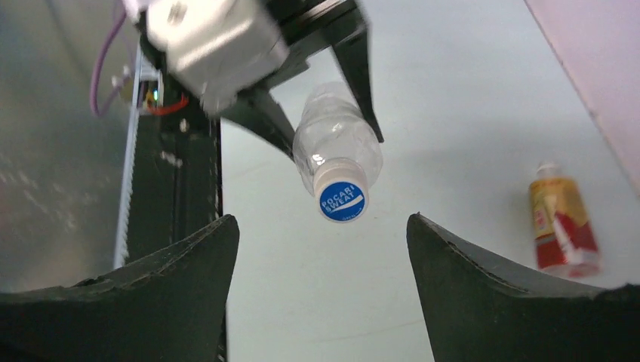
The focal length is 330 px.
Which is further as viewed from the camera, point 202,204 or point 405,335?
point 202,204

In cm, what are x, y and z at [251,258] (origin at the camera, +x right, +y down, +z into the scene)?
(-9.6, 10.4, 43.7)

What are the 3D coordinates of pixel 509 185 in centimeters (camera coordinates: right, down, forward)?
(31.2, 0.8, 53.9)

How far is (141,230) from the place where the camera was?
0.429 m

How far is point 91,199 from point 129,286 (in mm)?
455

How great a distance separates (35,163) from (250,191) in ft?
0.980

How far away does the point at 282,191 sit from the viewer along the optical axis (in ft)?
1.584

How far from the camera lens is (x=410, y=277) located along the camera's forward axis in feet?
1.487

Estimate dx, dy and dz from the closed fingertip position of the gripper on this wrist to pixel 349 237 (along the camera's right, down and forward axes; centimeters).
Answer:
(3.8, 6.3, 31.7)

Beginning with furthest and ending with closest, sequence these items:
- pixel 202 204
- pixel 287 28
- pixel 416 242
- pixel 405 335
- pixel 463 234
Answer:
pixel 463 234 > pixel 202 204 > pixel 405 335 > pixel 287 28 > pixel 416 242

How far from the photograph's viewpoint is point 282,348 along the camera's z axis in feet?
1.304

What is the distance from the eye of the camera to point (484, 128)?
22.97 inches

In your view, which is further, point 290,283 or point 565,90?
point 565,90

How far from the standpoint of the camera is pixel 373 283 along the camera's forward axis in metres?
0.444

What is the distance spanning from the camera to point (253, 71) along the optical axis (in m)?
0.133

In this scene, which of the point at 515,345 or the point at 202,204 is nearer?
the point at 515,345

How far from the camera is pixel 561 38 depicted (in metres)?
0.702

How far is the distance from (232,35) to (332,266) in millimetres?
374

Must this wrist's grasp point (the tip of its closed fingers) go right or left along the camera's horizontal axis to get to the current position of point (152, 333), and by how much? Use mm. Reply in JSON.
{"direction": "left", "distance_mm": 40}

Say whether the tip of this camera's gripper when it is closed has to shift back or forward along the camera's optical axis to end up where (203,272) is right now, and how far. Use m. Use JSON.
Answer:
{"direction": "back", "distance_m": 0.043}

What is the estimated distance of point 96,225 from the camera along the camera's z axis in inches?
16.69

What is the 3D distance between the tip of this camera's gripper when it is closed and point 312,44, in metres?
0.101

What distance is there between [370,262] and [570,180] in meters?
0.329

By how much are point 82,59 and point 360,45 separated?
56.0cm

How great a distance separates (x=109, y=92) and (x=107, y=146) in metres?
0.101

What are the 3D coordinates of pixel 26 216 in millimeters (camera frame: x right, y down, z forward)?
(-385, 45, 417)

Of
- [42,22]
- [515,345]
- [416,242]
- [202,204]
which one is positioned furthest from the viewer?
[42,22]
